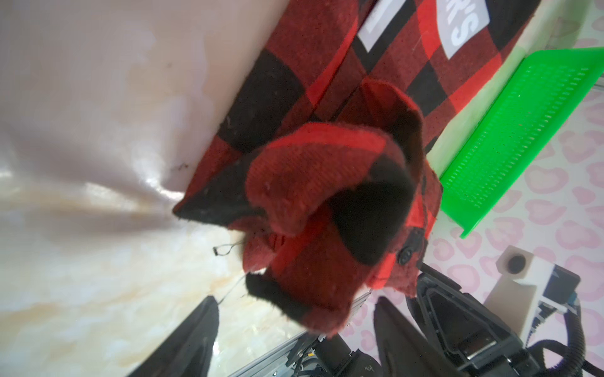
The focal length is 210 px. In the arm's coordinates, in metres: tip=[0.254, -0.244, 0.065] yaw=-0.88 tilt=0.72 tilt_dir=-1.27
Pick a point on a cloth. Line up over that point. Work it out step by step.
Cloth: pixel (372, 102)
Going straight down, the gripper lands at: (231, 224)
Gap right in the image ≈ 0.084 m
Gap up in the image ≈ 0.058 m
Image right, in the arm's axes = (cos(yaw), sin(yaw)) = (cos(-0.88), sin(-0.88)) = (0.637, -0.771)
Image up, in the arm's axes = (-sin(yaw), cos(yaw)) = (0.771, 0.637)
Move = gap right · image right + gap up · image up = 0.084 · (0.637, -0.771) + 0.058 · (0.771, 0.637) = (0.098, -0.028) m
Target = tip + move = (0.254, -0.244) + (0.098, -0.028) = (0.352, -0.272) m
Length of the move = √(0.098² + (-0.028)²) = 0.102 m
Lined up to begin with (within 0.02 m)? 0.102 ≥ 0.02, so no
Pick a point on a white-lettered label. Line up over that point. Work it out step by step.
White-lettered label: pixel (462, 16)
Going straight down, the gripper lands at: (231, 224)
Gap right in the image ≈ 0.156 m
Gap up in the image ≈ 0.090 m
Image right, in the arm's axes = (cos(yaw), sin(yaw)) = (cos(-0.88), sin(-0.88)) = (0.637, -0.771)
Image up, in the arm's axes = (-sin(yaw), cos(yaw)) = (0.771, 0.637)
Move = gap right · image right + gap up · image up = 0.156 · (0.637, -0.771) + 0.090 · (0.771, 0.637) = (0.169, -0.063) m
Target = tip + move = (0.254, -0.244) + (0.169, -0.063) = (0.423, -0.307) m
Length of the move = √(0.169² + (-0.063)²) = 0.180 m
Lined up to begin with (within 0.02 m)? 0.180 ≥ 0.02, so no
